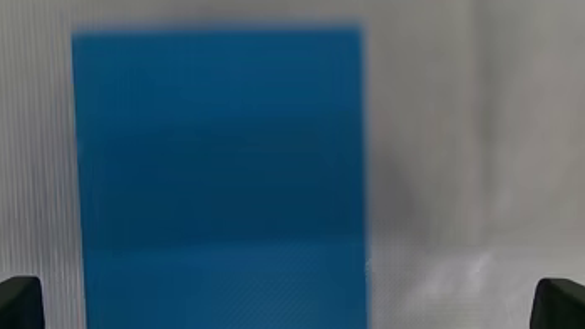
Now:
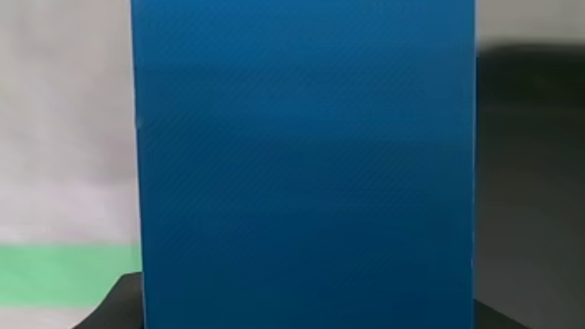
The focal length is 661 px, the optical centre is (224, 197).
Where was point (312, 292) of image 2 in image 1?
moved
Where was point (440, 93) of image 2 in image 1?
moved
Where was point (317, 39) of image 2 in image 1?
moved
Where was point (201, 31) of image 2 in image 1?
moved
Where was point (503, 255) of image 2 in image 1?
out of view
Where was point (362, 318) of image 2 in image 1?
moved
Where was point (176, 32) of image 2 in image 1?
moved
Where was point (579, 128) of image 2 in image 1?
out of view
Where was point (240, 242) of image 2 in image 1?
moved
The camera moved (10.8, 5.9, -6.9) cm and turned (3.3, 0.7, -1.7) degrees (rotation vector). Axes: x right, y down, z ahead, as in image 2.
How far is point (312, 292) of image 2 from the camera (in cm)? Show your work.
Match in image 1: it moved, so can't triangulate
Estimated depth ≈ 7.9 cm
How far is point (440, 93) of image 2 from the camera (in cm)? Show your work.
Match in image 1: it moved, so can't triangulate
Estimated depth ≈ 7.7 cm
